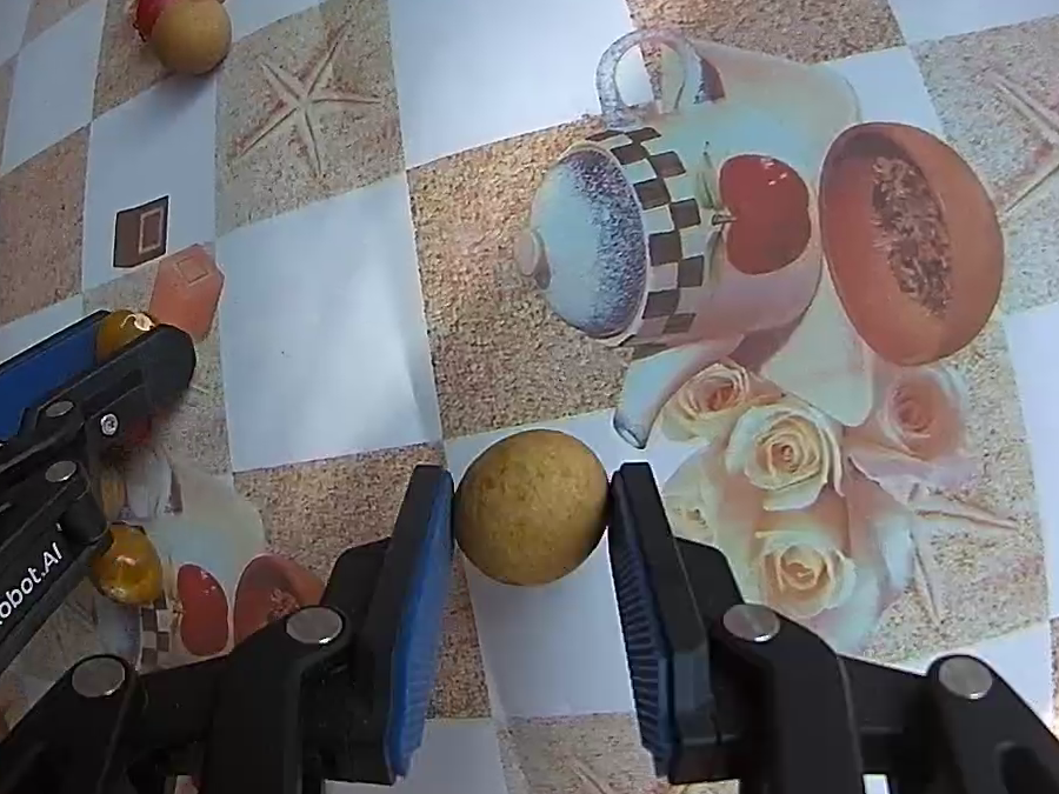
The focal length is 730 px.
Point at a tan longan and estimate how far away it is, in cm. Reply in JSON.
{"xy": [531, 522], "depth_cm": 10.9}
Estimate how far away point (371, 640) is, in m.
0.07
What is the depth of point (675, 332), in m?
0.15
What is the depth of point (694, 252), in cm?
15.1
